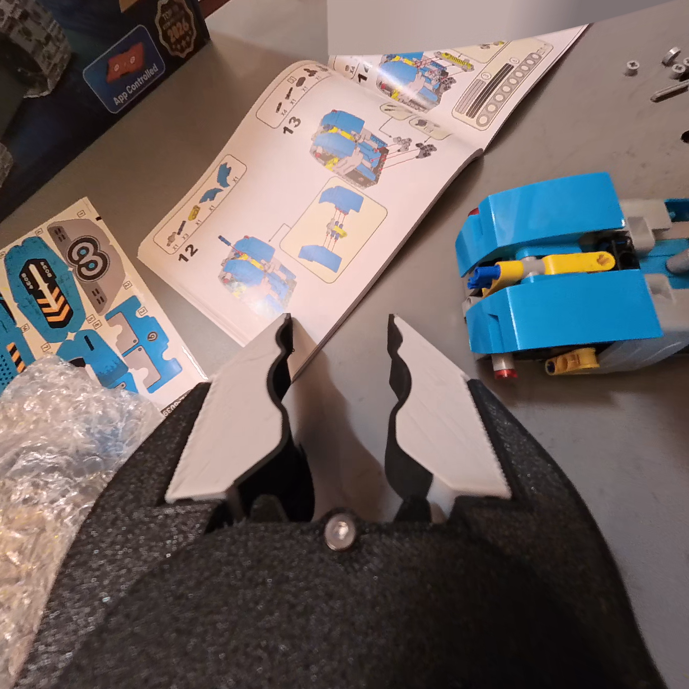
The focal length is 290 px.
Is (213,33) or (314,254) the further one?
(213,33)

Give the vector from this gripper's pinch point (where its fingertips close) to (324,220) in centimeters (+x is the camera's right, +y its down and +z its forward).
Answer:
(-1.1, -5.5, 1.0)

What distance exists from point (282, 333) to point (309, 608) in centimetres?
9.0

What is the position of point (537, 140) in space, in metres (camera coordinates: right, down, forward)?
(0.120, -0.127, 0.181)

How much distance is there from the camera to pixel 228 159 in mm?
177

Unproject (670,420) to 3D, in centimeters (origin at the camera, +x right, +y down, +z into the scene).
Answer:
(15.3, 3.5, 13.5)

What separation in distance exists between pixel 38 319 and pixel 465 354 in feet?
0.80

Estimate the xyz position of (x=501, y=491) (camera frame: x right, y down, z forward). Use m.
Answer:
(0.034, 0.032, 0.062)

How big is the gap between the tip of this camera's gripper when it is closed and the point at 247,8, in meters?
0.27

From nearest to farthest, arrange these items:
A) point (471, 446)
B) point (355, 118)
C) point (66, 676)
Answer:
point (66, 676) < point (471, 446) < point (355, 118)

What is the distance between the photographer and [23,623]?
0.09m

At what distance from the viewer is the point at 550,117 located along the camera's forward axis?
18.4 centimetres

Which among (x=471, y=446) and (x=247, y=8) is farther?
(x=247, y=8)

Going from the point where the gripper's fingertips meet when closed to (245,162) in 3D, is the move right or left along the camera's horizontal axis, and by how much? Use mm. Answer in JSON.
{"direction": "left", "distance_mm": 60}

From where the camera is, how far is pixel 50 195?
19.1 centimetres

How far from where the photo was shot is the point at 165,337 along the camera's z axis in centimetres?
16.2

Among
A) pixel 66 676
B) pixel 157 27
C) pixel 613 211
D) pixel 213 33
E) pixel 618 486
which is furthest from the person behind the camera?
pixel 213 33

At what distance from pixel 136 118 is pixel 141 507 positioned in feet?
0.87

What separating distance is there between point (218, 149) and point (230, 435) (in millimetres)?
203

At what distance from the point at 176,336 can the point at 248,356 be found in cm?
8.5

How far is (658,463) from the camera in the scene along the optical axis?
0.430 feet

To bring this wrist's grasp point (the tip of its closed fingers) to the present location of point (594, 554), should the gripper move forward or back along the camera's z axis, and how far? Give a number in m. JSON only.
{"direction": "back", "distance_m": 0.100}

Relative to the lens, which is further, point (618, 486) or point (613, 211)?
point (618, 486)

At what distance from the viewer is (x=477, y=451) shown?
2.77 inches

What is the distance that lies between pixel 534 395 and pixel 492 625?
125 mm

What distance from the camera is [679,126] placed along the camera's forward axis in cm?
17.6

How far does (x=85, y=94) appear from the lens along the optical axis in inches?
7.18
